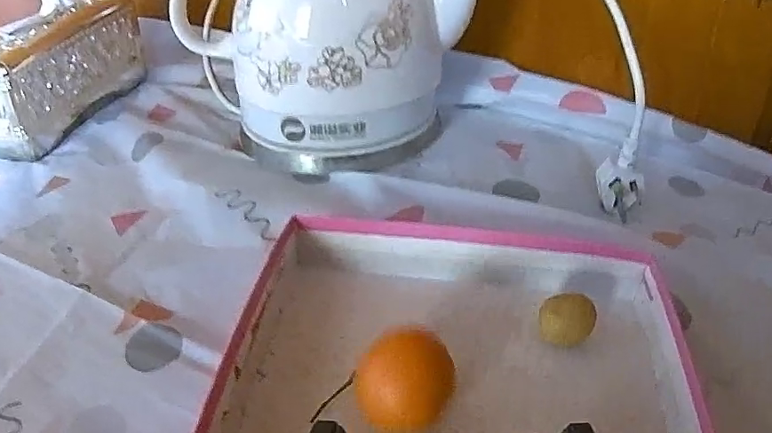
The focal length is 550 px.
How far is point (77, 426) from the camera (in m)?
0.195
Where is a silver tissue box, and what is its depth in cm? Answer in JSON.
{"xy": [46, 85], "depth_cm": 33.7}
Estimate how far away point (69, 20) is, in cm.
34.5
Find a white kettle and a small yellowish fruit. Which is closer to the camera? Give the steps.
White kettle: at (339, 45), depth ≈ 29.6 cm
Small yellowish fruit: at (568, 318), depth ≈ 23.9 cm
Compare the depths: 23.9 < 29.6
Answer: small yellowish fruit
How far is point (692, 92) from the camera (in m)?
0.411
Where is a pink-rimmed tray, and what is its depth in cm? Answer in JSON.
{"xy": [617, 397], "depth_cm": 23.3}
